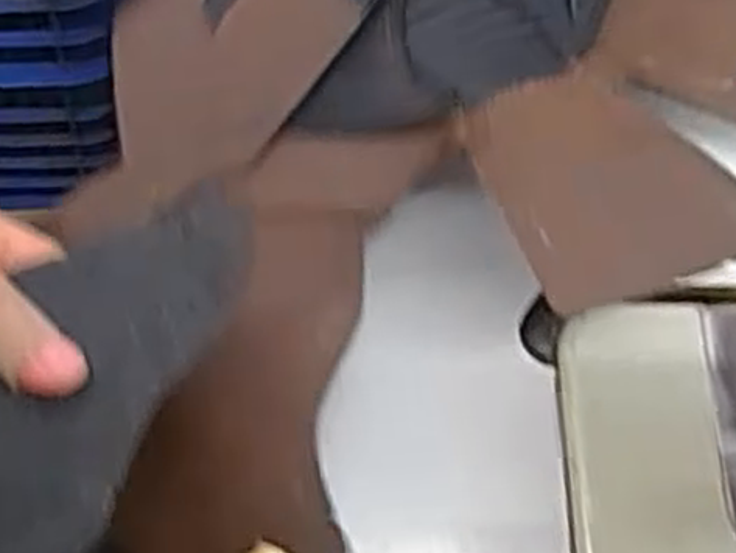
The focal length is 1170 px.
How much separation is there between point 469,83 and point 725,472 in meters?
0.160

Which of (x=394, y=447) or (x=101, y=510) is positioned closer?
(x=101, y=510)

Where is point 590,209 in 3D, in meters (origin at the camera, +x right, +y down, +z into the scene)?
(0.068, -0.021, 0.373)

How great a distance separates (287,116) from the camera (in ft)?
1.400

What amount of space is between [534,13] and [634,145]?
71 millimetres

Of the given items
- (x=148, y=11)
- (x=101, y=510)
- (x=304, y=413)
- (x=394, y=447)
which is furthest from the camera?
(x=148, y=11)

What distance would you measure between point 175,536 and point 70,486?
0.158ft

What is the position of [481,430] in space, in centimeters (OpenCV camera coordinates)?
(3.8, 5.3, 41.6)

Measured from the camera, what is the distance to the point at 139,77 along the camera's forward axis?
0.439m

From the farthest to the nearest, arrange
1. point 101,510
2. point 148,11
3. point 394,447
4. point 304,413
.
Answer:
point 148,11, point 394,447, point 304,413, point 101,510

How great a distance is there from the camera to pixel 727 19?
0.456 metres

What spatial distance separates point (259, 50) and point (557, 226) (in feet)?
0.449

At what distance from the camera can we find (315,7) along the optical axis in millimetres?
436

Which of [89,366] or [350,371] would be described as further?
[350,371]

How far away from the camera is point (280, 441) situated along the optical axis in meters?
0.362

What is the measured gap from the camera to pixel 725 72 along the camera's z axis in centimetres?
44.6

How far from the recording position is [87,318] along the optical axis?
0.343 m

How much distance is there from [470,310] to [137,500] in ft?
0.444

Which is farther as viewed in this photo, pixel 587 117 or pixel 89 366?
pixel 587 117

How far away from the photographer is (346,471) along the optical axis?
404 millimetres

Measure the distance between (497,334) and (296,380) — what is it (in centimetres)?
8.8

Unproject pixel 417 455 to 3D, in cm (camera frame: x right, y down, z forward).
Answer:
(1.6, 6.1, 40.9)

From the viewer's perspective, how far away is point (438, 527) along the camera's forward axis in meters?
0.404
